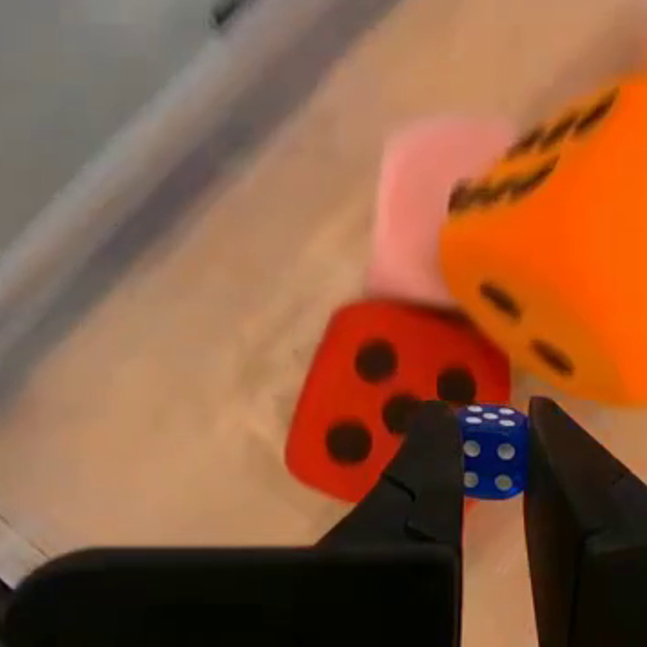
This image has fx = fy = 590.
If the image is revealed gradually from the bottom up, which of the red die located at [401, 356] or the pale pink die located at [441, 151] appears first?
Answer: the red die
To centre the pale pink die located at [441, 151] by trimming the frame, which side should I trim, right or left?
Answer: left
